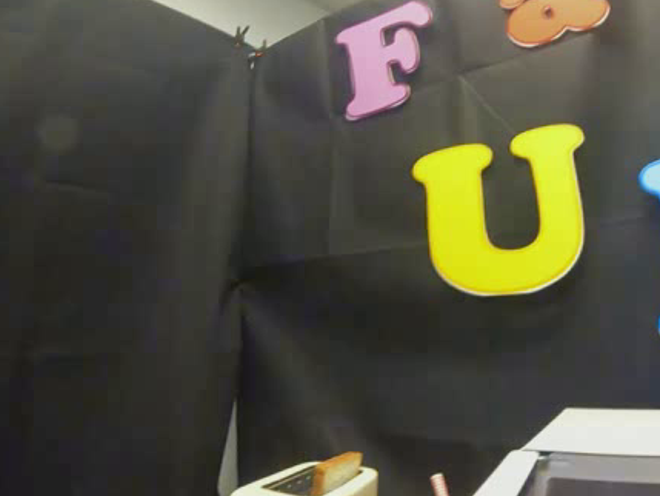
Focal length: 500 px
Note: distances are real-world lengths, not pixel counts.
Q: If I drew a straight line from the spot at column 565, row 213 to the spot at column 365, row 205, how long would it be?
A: Close to 15.0 inches.
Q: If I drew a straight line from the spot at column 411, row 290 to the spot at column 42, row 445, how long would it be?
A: Close to 27.7 inches.
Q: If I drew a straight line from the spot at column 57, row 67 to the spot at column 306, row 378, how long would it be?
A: Close to 35.2 inches.
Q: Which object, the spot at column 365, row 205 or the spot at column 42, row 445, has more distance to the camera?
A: The more distant is the spot at column 365, row 205.
